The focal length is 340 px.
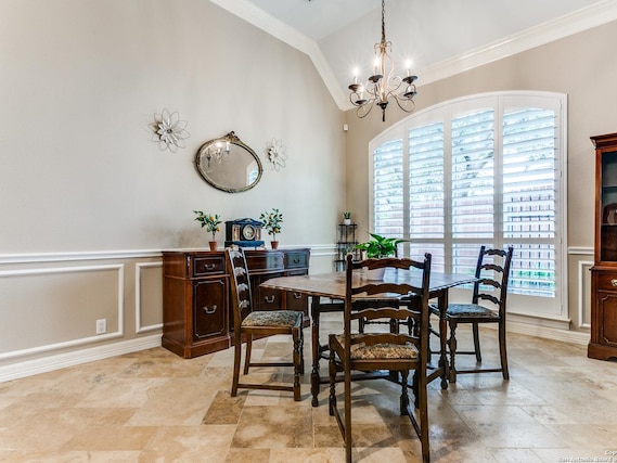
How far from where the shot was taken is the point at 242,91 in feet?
13.5

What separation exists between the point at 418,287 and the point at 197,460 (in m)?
1.39

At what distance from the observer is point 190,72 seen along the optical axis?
3.63 m

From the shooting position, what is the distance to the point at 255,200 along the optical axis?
4256 mm

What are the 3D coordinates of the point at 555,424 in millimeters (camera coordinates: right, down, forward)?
(1438, 1122, 1974)

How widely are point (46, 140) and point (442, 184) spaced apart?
4208 millimetres

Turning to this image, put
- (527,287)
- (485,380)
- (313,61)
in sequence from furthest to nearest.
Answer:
(313,61) > (527,287) > (485,380)

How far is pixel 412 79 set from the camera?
247 cm

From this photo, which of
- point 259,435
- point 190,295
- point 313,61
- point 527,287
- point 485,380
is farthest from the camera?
point 313,61

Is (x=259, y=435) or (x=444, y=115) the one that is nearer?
(x=259, y=435)

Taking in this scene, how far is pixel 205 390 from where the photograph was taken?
2408mm

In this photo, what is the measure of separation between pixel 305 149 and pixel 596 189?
3343 millimetres

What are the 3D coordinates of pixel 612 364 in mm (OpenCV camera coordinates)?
(2569, 1128, 2880)

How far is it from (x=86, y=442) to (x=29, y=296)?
4.93 feet

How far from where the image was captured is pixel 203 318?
314cm

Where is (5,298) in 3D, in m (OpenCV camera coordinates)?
(-2.35, 0.52, 2.57)

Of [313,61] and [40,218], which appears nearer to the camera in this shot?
[40,218]

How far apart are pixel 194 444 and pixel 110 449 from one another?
43 centimetres

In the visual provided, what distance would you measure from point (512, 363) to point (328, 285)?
194cm

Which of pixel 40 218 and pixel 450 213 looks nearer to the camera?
pixel 40 218

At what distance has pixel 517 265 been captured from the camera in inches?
149

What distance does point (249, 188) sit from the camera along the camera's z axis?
13.7 feet

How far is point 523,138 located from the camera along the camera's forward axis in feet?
12.3
